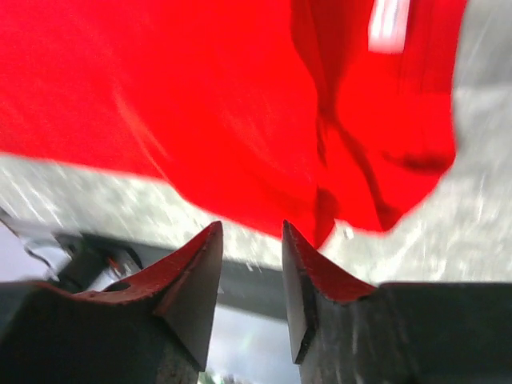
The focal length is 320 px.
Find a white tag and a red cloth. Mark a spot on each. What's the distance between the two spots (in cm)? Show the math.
White tag: pixel (390, 14), depth ≈ 13.8 cm
Red cloth: pixel (258, 106), depth ≈ 20.9 cm
Gap across the image ≈ 6.3 cm
Depth gap = 20.9 − 13.8 = 7.1 cm
Distance = √(gap across the image² + depth gap²) = √(6.3² + 7.1²) = 9.5 cm
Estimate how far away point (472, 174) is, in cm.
19.4
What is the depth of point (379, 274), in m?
0.292
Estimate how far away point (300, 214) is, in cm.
24.8
